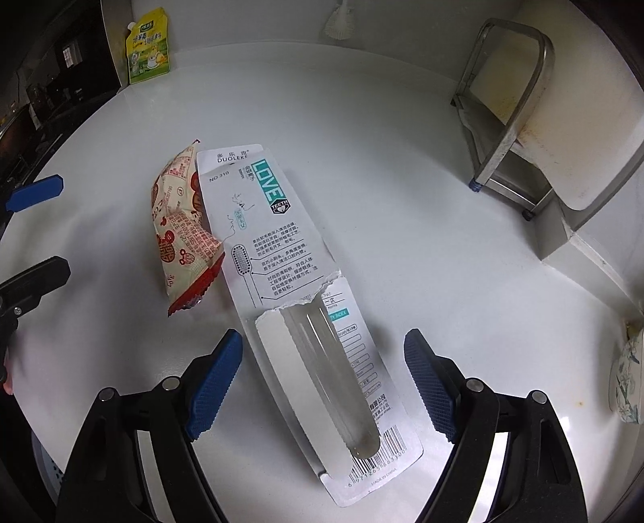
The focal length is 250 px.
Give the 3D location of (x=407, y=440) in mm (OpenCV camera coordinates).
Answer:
(42, 83, 99)

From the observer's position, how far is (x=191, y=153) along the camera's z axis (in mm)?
133

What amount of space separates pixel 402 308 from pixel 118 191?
254 millimetres

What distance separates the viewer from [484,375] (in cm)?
12.1

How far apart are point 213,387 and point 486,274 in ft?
0.587

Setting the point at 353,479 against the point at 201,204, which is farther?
the point at 201,204

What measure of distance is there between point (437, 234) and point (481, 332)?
0.074m

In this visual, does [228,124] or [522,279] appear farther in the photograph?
[228,124]

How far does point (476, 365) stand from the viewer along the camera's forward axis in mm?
123

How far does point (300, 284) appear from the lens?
0.113 metres

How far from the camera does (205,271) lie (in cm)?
10.5

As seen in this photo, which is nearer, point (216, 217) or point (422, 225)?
point (216, 217)

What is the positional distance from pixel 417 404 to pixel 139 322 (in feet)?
0.550

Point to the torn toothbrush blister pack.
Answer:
(306,289)

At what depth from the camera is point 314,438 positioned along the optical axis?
88 mm

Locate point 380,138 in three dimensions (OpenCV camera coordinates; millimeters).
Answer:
(53, -127, 202)

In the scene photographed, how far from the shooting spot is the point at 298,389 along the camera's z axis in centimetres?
9.6

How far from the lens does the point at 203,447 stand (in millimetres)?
95
